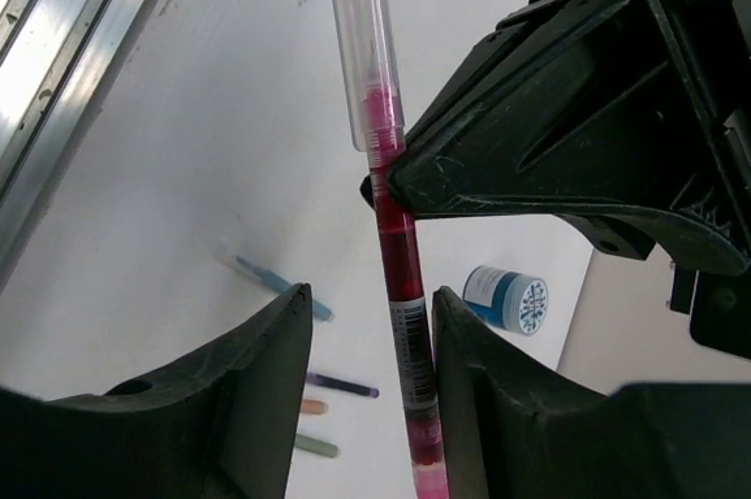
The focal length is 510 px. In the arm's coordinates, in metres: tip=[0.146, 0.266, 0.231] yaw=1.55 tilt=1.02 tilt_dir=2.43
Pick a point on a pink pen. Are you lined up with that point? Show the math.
Pink pen: pixel (397, 259)
Going straight down, the gripper lands at: (112, 222)
Error right in the image ≈ -0.008 m (measured parallel to the ground, though from here the point appears right of the landing spot)
Error up in the image ≈ 0.015 m (measured parallel to the ground, though from here the point appears below the landing spot)
Image right, in the arm's axes = (cos(yaw), sin(yaw)) = (cos(1.55), sin(1.55)) = (0.021, 1.000)
Image up, in the arm's axes = (-sin(yaw), cos(yaw)) = (-1.000, 0.021)
Move = error right · image right + error up · image up = -0.008 · (0.021, 1.000) + 0.015 · (-1.000, 0.021) = (-0.015, -0.008) m
New position = tip + move = (0.146, 0.266) + (-0.015, -0.008) = (0.131, 0.258) m
Distance to move = √((-0.015)² + (-0.008)²) = 0.017 m
Lined up (within 0.02 m)? 0.017 < 0.02, so yes
